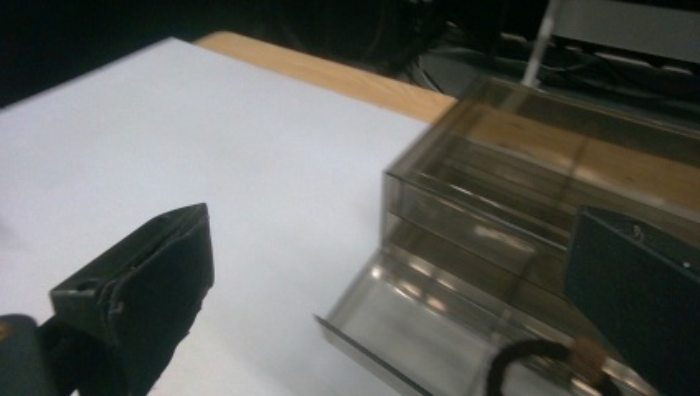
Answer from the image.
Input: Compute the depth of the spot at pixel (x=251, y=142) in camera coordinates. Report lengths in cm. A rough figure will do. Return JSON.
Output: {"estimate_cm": 38}
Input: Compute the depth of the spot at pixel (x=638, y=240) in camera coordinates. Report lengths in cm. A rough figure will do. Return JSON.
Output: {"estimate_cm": 7}
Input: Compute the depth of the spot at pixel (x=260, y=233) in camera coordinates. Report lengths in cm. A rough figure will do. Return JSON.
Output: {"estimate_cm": 30}
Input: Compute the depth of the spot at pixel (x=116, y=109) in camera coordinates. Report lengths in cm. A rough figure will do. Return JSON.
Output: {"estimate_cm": 44}
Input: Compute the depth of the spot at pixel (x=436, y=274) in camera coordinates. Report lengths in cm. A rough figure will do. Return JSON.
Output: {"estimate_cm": 21}
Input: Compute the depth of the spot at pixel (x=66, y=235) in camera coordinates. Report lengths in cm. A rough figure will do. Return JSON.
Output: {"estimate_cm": 30}
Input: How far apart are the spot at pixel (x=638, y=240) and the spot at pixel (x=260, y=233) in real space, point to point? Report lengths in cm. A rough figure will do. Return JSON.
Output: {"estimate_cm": 26}
